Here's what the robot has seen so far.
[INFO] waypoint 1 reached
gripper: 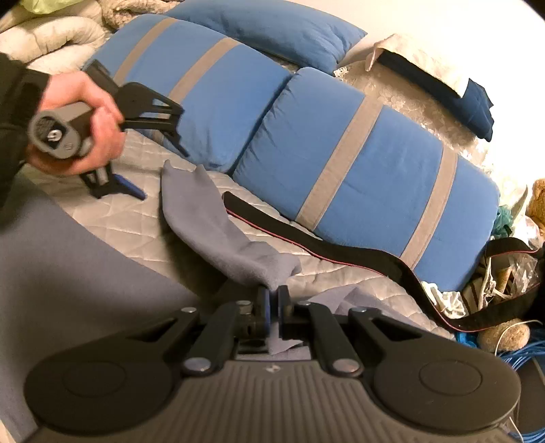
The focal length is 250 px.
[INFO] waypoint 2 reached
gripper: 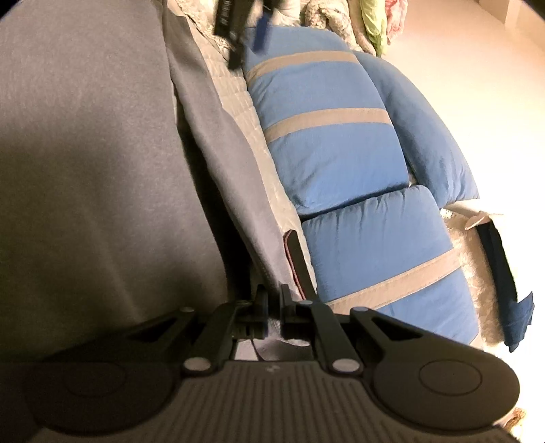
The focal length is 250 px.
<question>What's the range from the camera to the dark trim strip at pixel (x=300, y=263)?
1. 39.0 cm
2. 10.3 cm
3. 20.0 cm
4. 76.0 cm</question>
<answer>1</answer>
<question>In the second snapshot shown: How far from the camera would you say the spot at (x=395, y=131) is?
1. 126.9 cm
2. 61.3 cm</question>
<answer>2</answer>
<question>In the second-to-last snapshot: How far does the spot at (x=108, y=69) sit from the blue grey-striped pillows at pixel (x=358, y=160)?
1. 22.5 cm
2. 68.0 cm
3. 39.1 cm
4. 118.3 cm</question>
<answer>2</answer>
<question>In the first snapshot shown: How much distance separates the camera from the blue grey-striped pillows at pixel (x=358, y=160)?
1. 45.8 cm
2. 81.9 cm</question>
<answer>1</answer>
